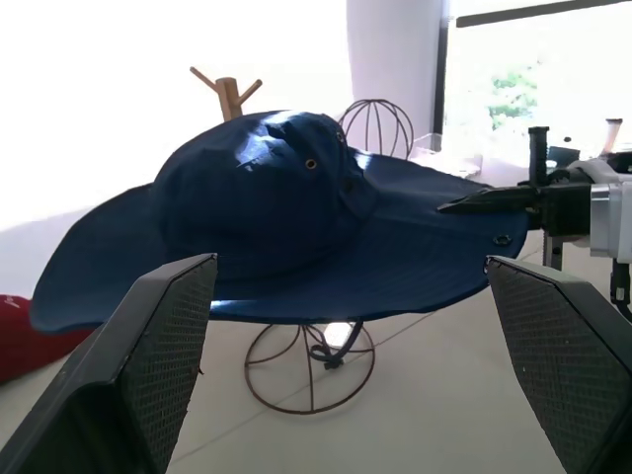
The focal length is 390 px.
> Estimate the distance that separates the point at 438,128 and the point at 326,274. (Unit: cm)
~108.5 cm
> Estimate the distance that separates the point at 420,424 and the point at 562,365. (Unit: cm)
~35.1 cm
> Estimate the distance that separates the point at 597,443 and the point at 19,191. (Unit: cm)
~88.1 cm
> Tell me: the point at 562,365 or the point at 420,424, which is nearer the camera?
the point at 562,365
